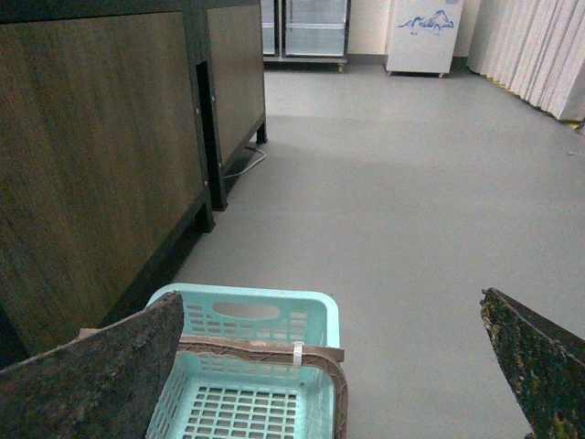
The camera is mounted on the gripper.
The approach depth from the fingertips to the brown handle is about 14.7 centimeters.
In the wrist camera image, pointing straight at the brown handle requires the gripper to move down.
